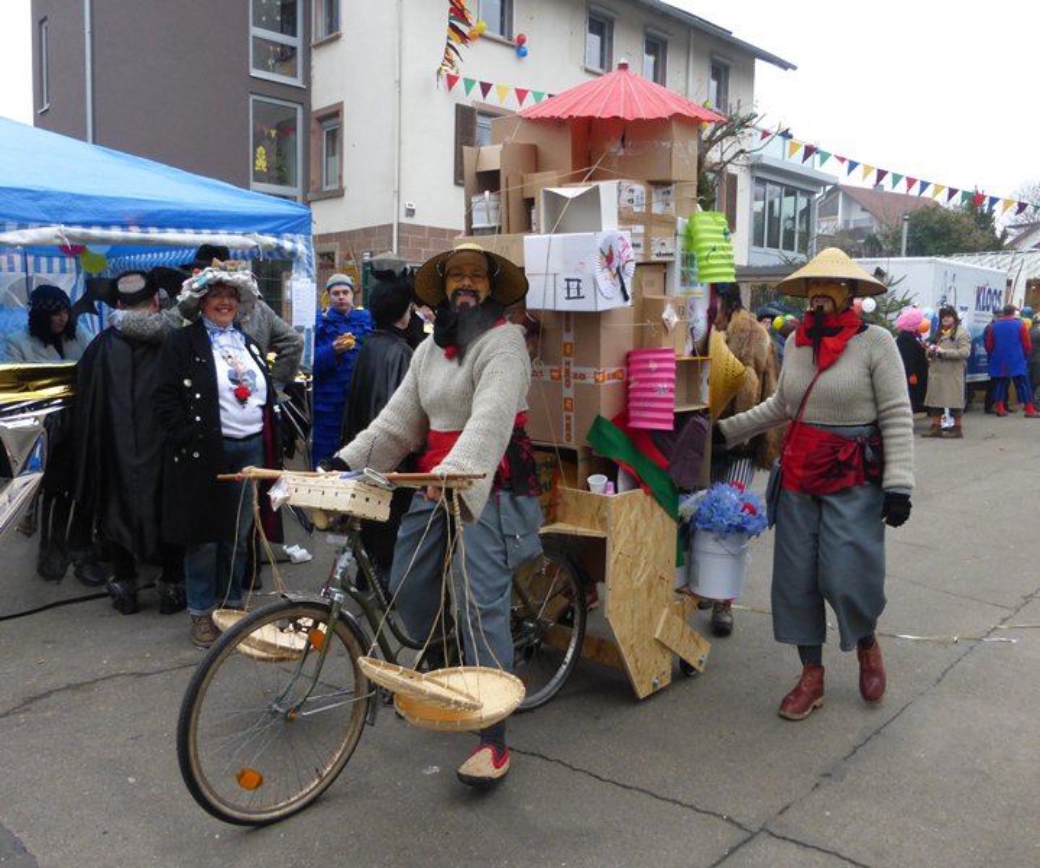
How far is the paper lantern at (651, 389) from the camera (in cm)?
389.5
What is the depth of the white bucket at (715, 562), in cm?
440.2
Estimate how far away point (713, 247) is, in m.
4.180
